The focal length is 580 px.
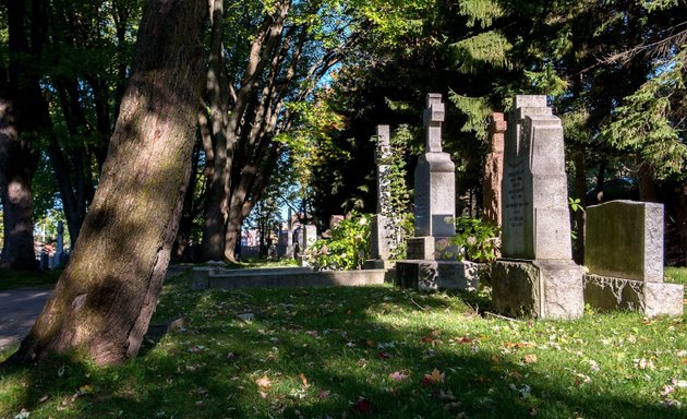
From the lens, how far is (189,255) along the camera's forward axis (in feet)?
108

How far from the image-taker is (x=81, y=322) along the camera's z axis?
15.1ft

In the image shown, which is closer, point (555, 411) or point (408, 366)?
point (555, 411)

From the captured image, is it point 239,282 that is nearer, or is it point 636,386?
point 636,386

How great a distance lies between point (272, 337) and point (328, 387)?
6.25 feet

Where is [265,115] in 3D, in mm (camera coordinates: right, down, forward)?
(-3437, -4158, 25375)

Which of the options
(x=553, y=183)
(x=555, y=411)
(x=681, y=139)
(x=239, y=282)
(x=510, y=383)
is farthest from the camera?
(x=681, y=139)

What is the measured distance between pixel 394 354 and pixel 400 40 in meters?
21.0

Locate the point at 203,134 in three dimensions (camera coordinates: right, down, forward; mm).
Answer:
(-5214, -2780, 21422)

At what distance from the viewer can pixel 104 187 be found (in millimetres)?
4844

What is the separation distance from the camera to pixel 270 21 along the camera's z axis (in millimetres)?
21219

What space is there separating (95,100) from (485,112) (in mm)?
15305

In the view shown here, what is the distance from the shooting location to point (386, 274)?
41.4 feet

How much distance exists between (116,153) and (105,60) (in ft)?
49.7

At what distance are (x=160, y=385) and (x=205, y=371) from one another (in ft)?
1.42

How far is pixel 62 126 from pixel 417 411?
20.2m

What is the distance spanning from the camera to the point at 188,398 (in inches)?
162

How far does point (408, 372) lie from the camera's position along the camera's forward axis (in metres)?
4.57

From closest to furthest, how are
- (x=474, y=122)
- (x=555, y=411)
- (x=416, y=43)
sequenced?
(x=555, y=411)
(x=474, y=122)
(x=416, y=43)

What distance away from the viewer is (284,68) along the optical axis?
29188 mm

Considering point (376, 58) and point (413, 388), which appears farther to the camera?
point (376, 58)

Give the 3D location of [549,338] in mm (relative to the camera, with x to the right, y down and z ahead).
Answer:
(2011, 1264, 5633)

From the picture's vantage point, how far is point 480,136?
781 inches
